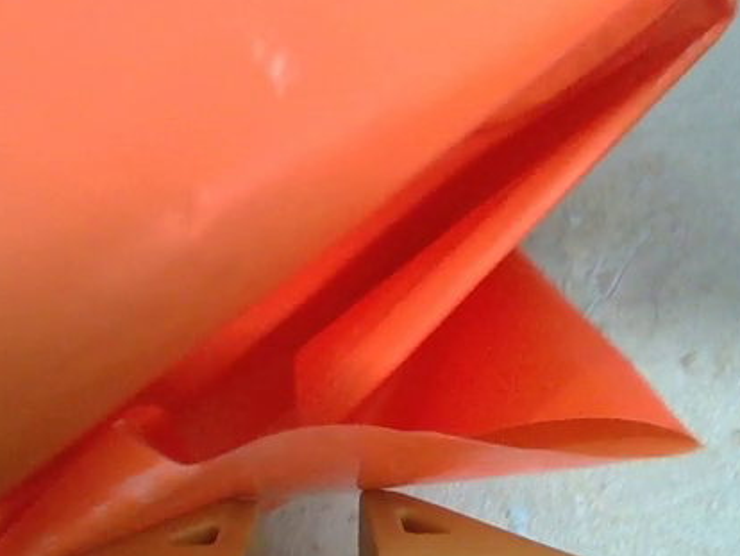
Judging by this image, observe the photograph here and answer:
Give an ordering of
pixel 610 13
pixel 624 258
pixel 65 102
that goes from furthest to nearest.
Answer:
pixel 624 258 → pixel 610 13 → pixel 65 102

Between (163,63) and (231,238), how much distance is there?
1.8cm

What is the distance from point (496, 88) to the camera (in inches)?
3.06

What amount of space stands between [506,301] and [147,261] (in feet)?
0.241

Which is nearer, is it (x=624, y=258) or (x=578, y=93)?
(x=578, y=93)

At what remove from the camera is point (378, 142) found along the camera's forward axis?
72 millimetres

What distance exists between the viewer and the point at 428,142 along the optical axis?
7.5 centimetres

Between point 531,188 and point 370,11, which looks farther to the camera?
point 531,188

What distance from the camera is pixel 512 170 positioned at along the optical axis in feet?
0.320

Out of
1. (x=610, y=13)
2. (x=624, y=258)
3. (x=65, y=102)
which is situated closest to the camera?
(x=65, y=102)

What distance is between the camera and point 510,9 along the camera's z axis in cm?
7.6

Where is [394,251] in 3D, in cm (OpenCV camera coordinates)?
(0.3, -0.4, 9.4)

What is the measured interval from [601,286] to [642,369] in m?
0.019

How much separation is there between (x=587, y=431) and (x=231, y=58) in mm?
82

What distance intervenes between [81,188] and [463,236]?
0.164 ft

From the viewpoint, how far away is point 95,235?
0.064 m

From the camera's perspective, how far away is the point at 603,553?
0.431 feet

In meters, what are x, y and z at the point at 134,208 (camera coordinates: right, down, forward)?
(-0.022, -0.007, 0.065)

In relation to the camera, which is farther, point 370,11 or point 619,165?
point 619,165

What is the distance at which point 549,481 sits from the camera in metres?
0.133

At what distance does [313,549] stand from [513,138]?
2.87 inches

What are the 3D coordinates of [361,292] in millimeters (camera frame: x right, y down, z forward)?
(-1, 2, 93)

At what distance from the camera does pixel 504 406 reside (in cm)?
10.9
